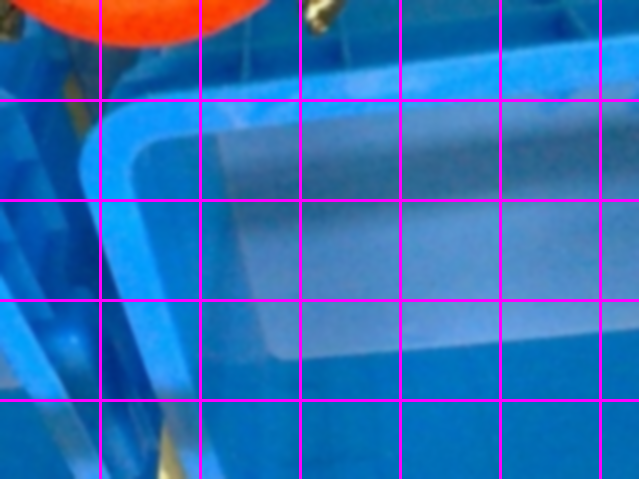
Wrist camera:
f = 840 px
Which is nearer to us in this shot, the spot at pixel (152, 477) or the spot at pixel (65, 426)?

The spot at pixel (65, 426).

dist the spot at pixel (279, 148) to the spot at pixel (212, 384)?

~13.7 centimeters.

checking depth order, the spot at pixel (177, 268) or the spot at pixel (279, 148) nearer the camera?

The spot at pixel (177, 268).

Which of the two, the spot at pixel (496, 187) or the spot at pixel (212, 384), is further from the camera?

The spot at pixel (496, 187).

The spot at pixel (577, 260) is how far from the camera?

~50.0 centimeters.

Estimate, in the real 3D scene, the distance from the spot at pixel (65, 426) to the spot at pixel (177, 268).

~8.2 centimeters.

